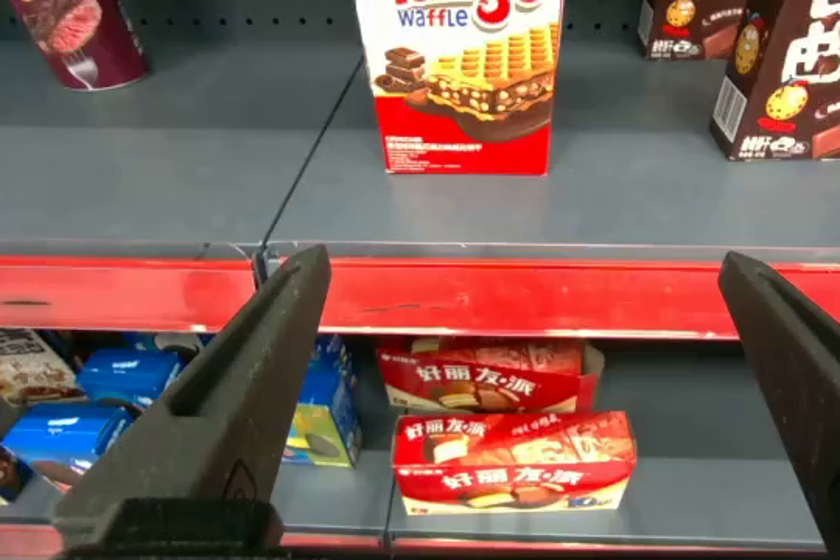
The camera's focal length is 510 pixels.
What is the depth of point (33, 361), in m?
0.619
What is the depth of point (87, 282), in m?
0.265
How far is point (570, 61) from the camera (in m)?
0.410
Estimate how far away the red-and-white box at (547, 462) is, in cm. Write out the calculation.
Real span ≈ 23.6 cm
Endpoints: (394, 465), (635, 461)
Span in pixels = √((635 - 394)² + (465 - 461)²) = 241 px
Depth = focal length × real span / span in pixels = 510 × 23.6 / 241 = 49.9 cm
